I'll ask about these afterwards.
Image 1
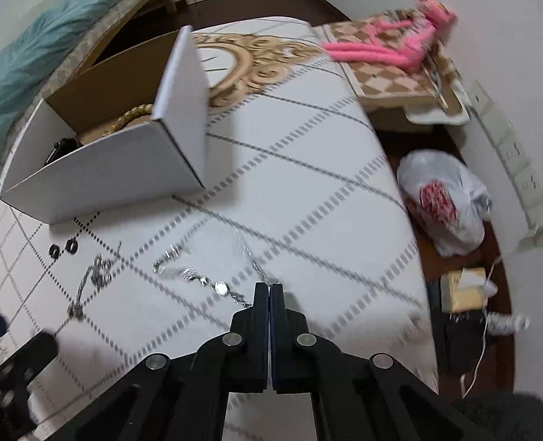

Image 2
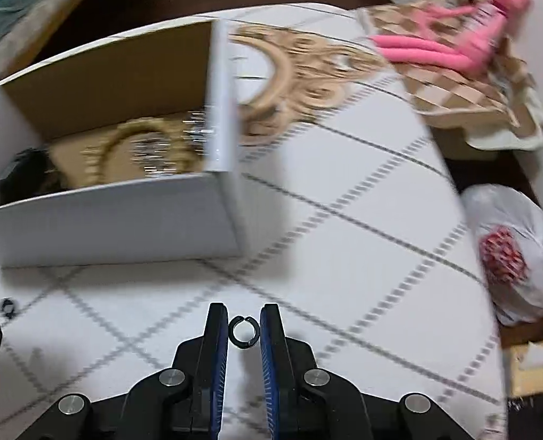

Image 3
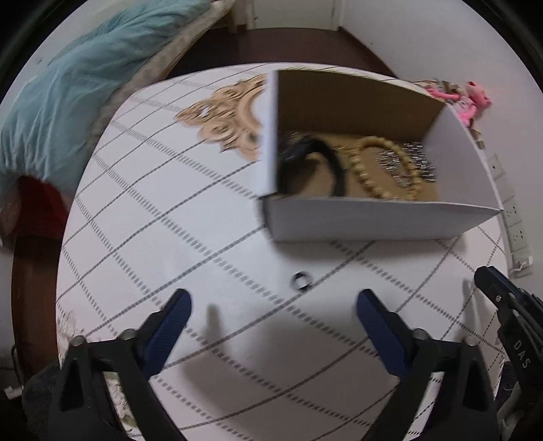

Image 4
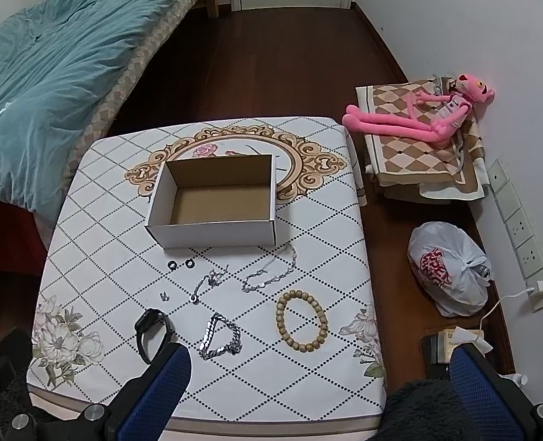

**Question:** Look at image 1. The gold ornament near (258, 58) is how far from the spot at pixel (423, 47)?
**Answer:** Around 52.6 centimetres, point to point.

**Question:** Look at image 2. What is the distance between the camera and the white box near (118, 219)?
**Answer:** It's roughly 12.6 centimetres from the lens.

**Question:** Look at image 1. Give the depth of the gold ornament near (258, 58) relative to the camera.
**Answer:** Its depth is about 22.1 centimetres.

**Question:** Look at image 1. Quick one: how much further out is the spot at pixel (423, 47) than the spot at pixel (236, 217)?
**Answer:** Around 26.4 centimetres deeper.

